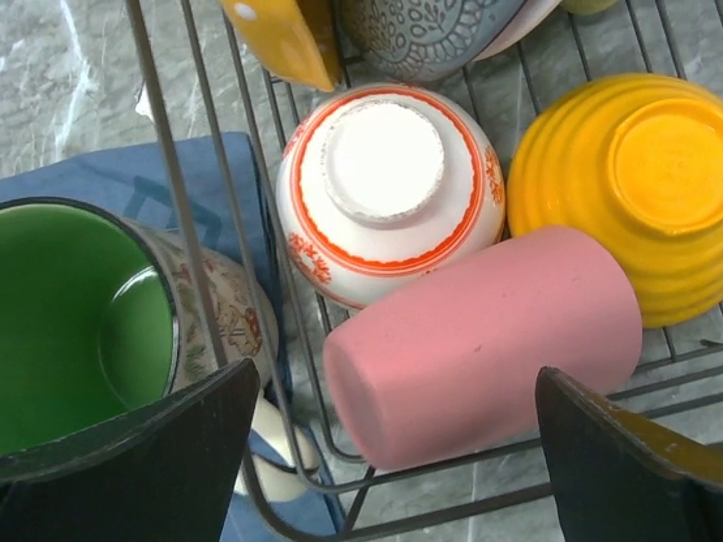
### Suppose two copies of the yellow bowl seen at (641, 162) slid sideways at the same speed in opposite directions. Which way, right or left, is the one that exits the photo last going?
Left

### Where, right or left, would the yellow bowl seen at (641, 162) be in a top-bottom flipped copy of the picture?
Right

